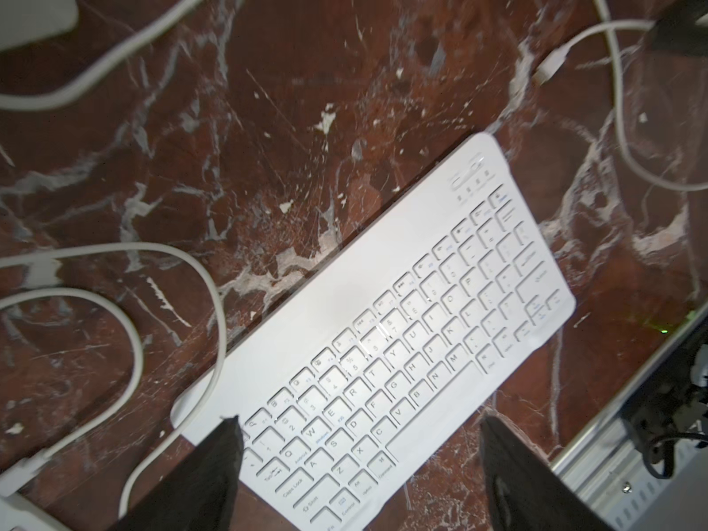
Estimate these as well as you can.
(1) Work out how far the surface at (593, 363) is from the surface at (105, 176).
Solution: 35.8 centimetres.
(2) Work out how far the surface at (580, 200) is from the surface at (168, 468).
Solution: 32.0 centimetres.
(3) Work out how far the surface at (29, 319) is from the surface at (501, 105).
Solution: 28.5 centimetres.
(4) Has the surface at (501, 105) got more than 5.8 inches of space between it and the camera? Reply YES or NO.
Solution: YES.
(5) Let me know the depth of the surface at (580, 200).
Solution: 21.8 centimetres.
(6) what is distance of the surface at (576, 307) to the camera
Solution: 23.3 centimetres.
